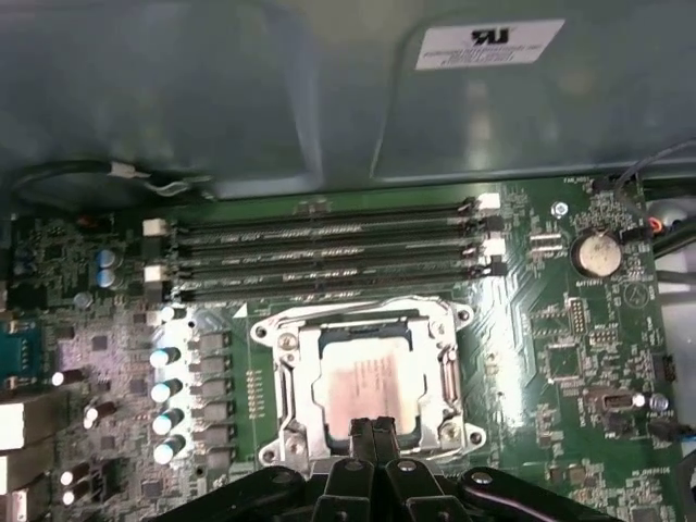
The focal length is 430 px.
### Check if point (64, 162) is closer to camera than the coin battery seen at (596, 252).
Yes

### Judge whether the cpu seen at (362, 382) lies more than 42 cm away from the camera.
No

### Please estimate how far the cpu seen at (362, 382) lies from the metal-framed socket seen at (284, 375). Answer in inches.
1.4 in

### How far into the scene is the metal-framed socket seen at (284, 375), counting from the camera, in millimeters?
196 mm

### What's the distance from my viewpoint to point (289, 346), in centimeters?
19.6 cm

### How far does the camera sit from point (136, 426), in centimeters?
19.7 cm

